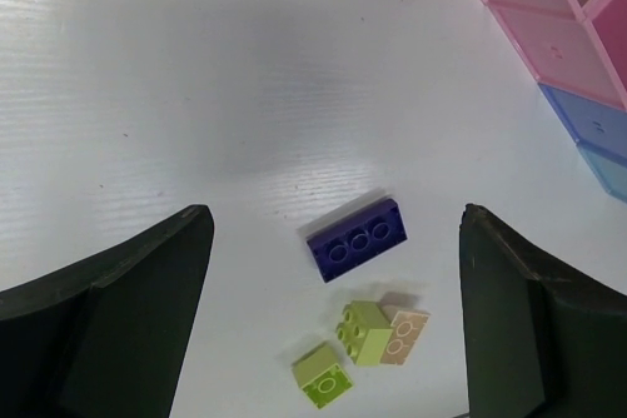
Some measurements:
Projected onto the approach axis, the distance from the fingertips to the yellow-green lego at (364, 332) comes to 4.1 centimetres.
Compared with the fingertips, the yellow-green lego at (364, 332) sits off to the side by 2.4 centimetres right.
